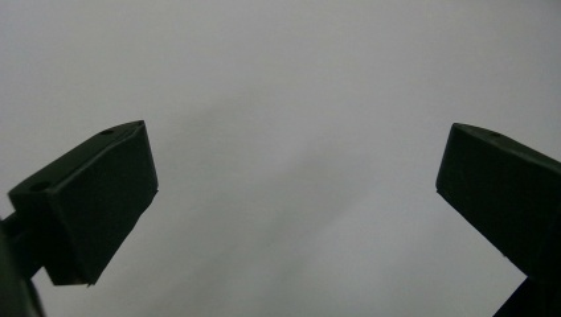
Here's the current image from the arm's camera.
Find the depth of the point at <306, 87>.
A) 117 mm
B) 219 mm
B
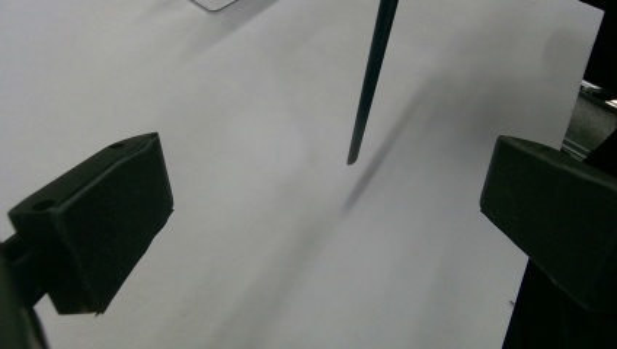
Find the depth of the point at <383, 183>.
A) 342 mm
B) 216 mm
B
